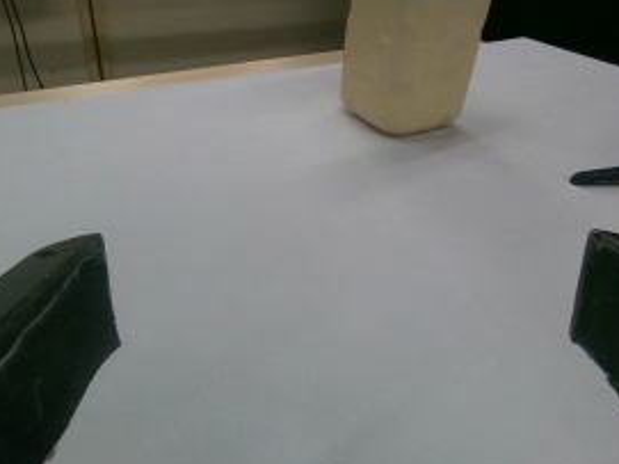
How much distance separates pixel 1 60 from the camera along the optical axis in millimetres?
1230

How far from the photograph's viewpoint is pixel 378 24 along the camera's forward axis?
1.132 ft

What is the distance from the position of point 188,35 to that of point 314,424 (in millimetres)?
1550

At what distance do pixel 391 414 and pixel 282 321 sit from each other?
0.199 ft

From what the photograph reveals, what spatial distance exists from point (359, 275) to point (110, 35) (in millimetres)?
1405

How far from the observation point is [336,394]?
0.190 meters

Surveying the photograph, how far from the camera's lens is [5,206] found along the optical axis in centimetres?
27.1

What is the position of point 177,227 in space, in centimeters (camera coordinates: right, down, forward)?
(-7.2, -0.3, 26.8)

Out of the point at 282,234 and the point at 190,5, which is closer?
the point at 282,234

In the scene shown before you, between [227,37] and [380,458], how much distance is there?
162.7cm

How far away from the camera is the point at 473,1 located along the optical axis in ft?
1.115

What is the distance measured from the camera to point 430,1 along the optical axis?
0.322 metres

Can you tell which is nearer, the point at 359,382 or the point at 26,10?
the point at 359,382

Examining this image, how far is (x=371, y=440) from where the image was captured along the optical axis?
176 millimetres

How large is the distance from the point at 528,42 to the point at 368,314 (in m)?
0.584

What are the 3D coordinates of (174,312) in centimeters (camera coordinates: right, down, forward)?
(-6.0, 3.5, 21.8)

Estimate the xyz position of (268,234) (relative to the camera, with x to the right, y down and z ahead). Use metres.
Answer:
(-0.023, 0.001, 0.269)

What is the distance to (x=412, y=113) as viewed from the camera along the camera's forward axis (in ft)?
1.211

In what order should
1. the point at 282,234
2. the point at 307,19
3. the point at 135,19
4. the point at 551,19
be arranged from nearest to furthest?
the point at 282,234
the point at 551,19
the point at 135,19
the point at 307,19

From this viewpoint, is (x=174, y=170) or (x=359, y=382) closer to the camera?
(x=359, y=382)

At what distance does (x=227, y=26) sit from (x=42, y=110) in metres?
1.336

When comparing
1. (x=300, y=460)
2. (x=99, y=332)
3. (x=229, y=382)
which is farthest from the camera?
(x=229, y=382)

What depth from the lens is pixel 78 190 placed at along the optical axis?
289mm
